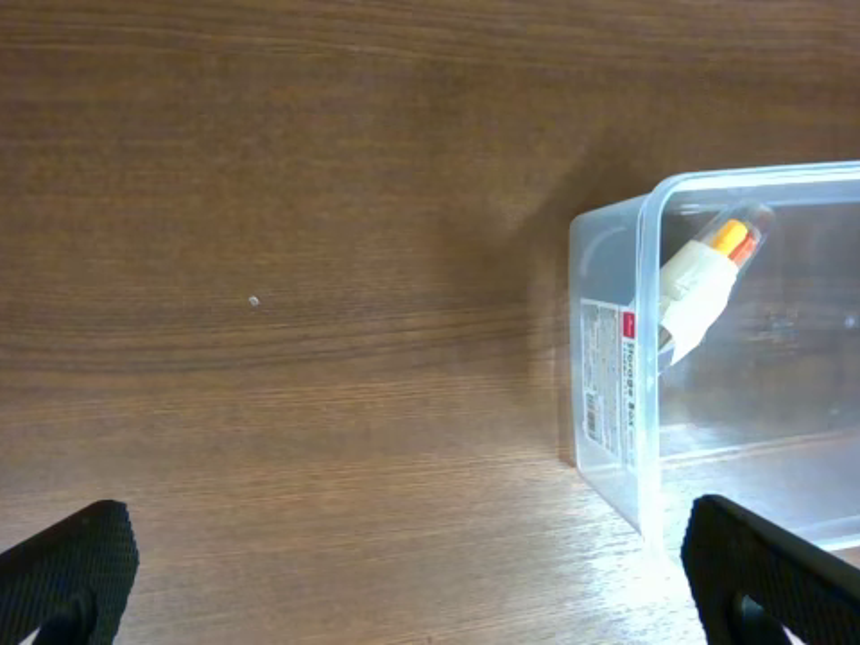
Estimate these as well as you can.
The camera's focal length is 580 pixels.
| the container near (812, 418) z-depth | 397 mm |
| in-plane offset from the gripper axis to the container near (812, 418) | right 274 mm, down 161 mm |
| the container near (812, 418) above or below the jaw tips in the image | above |
